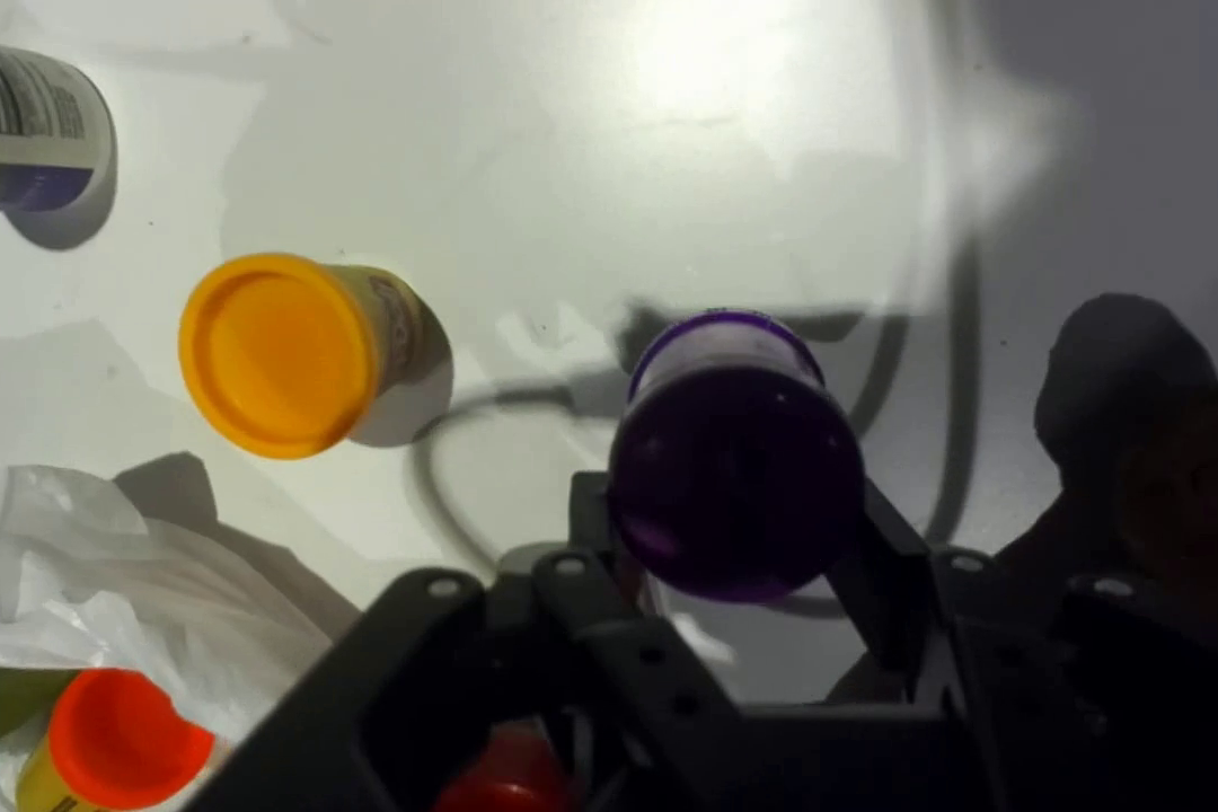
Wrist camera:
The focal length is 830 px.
For the orange lid at (274, 342) and the purple-lidded tub at (734, 466), whose distance to the camera is larger? Answer: orange lid
The purple-lidded tub at (734, 466) width, in centimetres? No need to be exact. Answer: 4
